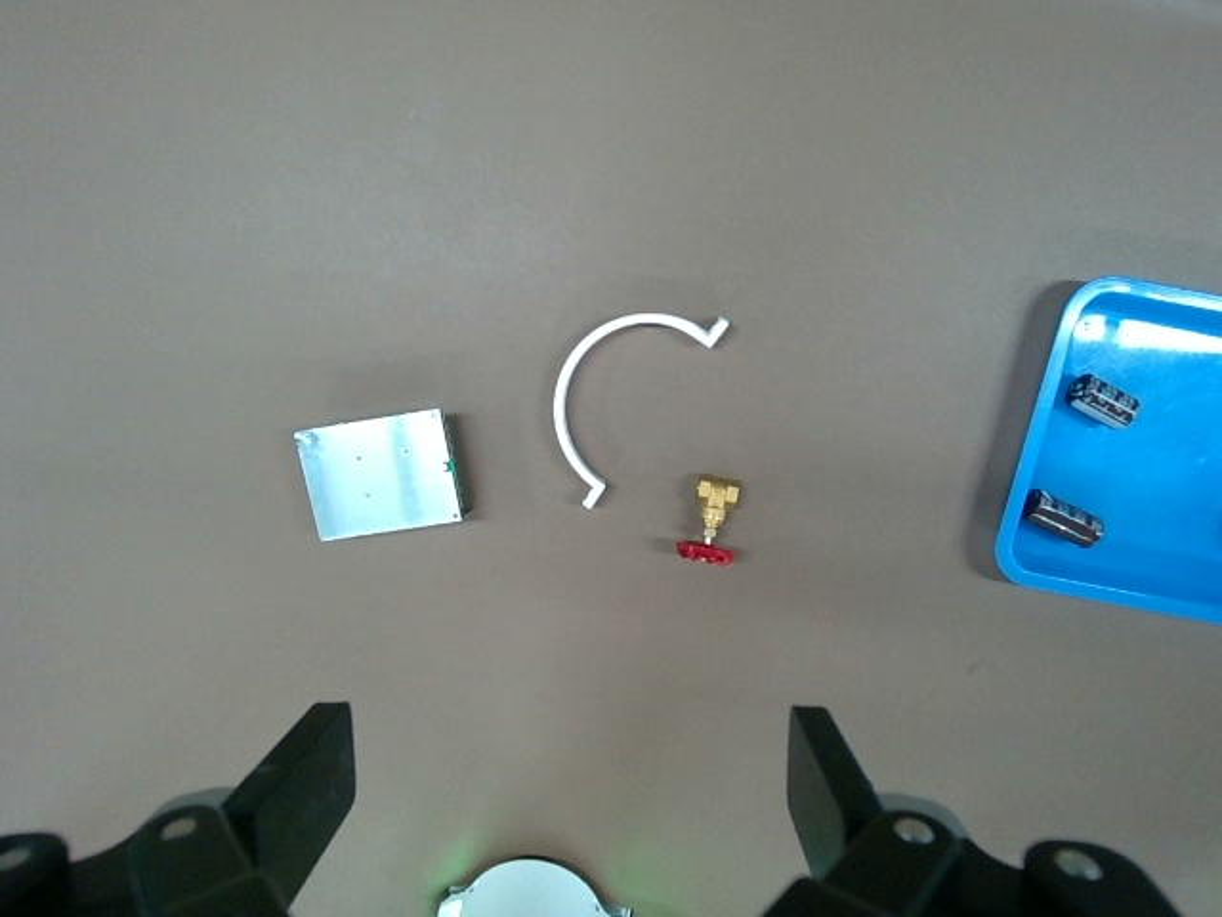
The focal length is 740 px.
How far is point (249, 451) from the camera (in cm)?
67.2
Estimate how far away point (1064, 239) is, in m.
0.611
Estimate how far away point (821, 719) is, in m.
0.141
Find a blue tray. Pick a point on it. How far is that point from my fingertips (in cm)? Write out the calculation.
Where the fingertips would meet: at (570, 746), depth ≈ 16.4 cm
Blue tray: at (1148, 476), depth ≈ 64.1 cm
Ahead = object depth − fingertip depth = 64.1 − 16.4 = 47.7 cm
Right of the fingertips ≈ 47.5 cm
Down from the fingertips ≈ -5.4 cm
Total distance = √(ahead² + right² + down²) = √(47.7² + 47.5² + (-5.4)²) = 67.5 cm
